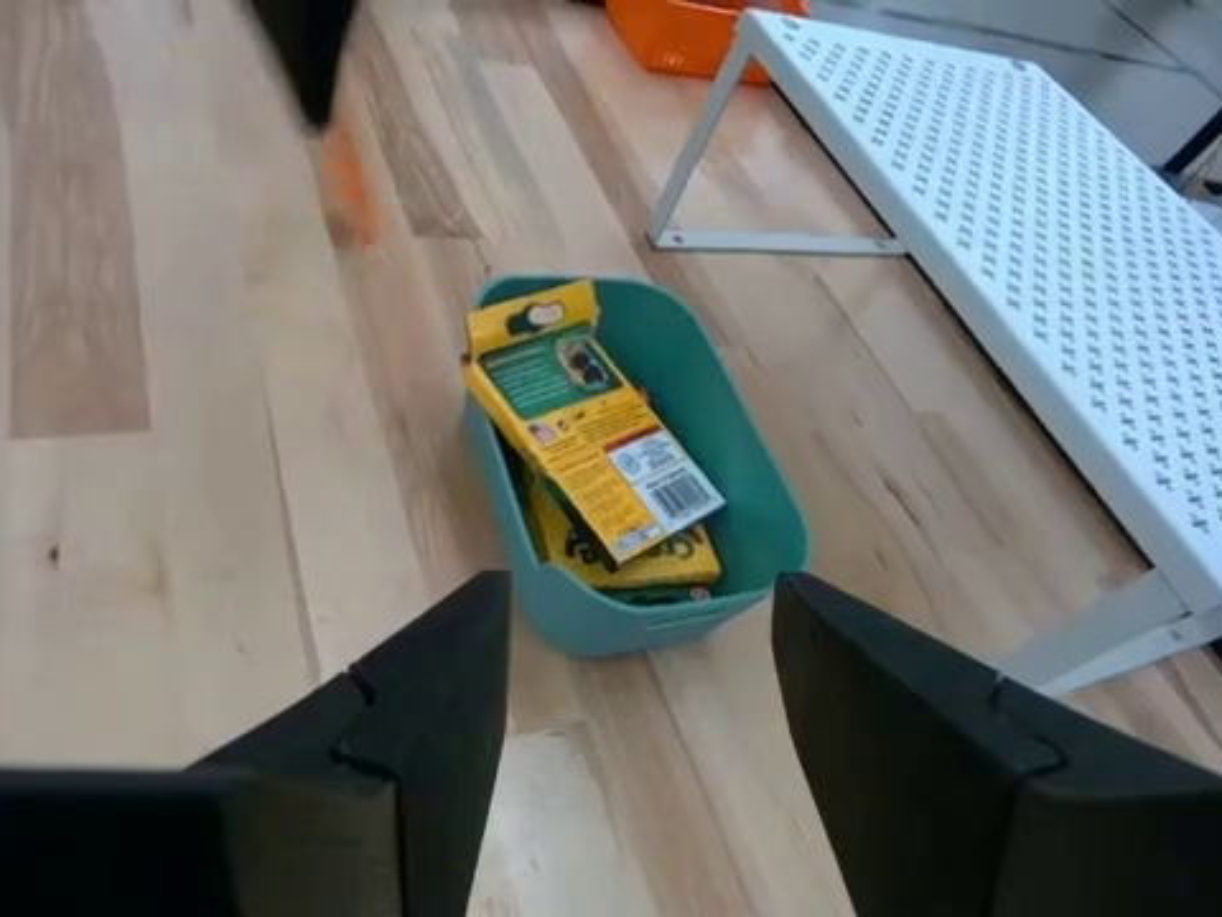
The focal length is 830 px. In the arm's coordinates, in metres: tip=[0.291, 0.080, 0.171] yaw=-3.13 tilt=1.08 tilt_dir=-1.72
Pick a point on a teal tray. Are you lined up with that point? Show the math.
Teal tray: pixel (742, 497)
Spot straight below the gripper: (418, 910)
Gap right in the image ~ 0.109 m
Gap up in the image ~ 0.152 m
Image right, in the arm's axes = (cos(yaw), sin(yaw)) = (cos(-3.13), sin(-3.13)) = (-1.000, -0.012)
Image up, in the arm's axes = (-sin(yaw), cos(yaw)) = (0.012, -1.000)
Move = gap right * image right + gap up * image up = 0.109 * (-1.000, -0.012) + 0.152 * (0.012, -1.000) = (-0.107, -0.153) m
New position = tip + move = (0.291, 0.080) + (-0.107, -0.153) = (0.184, -0.073) m
Distance to move = sqrt((-0.107)**2 + (-0.153)**2) = 0.187 m
Lined up (within 0.02 m)? 0.187 >= 0.02, so no
